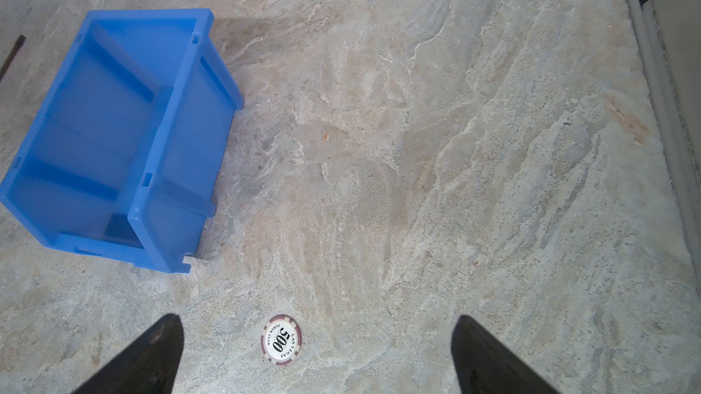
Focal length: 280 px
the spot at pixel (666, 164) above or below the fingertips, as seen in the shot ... above
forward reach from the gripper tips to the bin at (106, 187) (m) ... 0.23
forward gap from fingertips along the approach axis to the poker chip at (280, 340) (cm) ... 11
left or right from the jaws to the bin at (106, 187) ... left
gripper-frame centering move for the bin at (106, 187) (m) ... 0.26 to the left, then 0.09 down
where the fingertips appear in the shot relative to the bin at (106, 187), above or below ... below
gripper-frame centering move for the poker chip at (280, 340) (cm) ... 4 to the left, then 18 down
